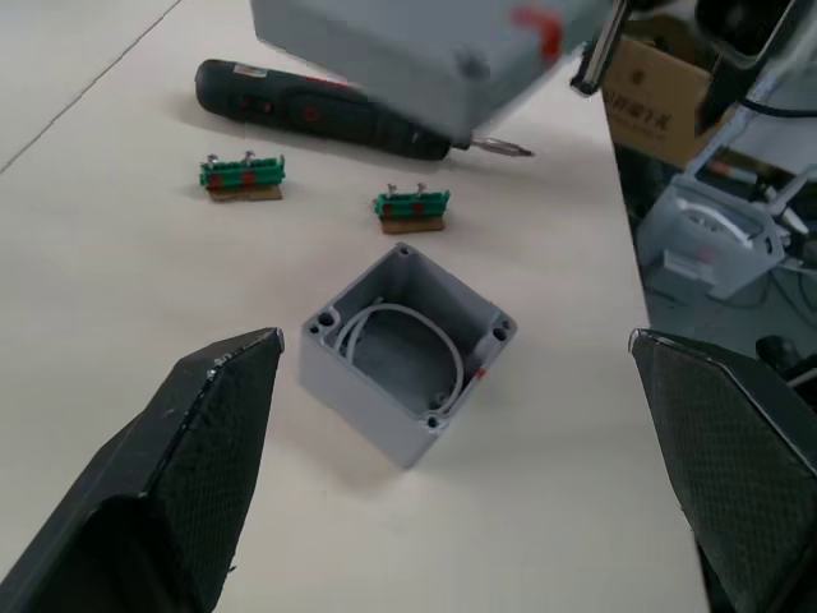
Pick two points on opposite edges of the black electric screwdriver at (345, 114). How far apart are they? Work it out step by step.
Real size ≈ 24.6 cm
Endpoints: (196, 82), (531, 154)
Size in pixels = √((531 - 196)² + (154 - 82)²) = 343 px
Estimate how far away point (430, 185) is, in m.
0.346
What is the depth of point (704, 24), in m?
0.194
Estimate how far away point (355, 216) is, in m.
0.312
